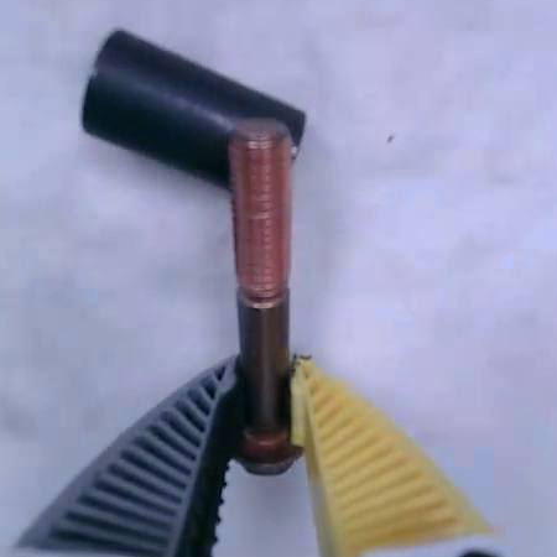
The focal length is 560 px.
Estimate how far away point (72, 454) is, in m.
0.14
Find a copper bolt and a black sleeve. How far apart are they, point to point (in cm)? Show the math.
Copper bolt: pixel (260, 239), depth ≈ 9.8 cm
Black sleeve: pixel (167, 102), depth ≈ 9.5 cm
Offset across the image ≈ 2.8 cm
Depth offset = 9.8 − 9.5 = 0.3 cm
Straight-line distance = √(offset across the image² + depth offset²) = √(2.8² + 0.3²) = 2.8 cm
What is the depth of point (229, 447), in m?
0.11
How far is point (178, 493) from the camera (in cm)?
8.8
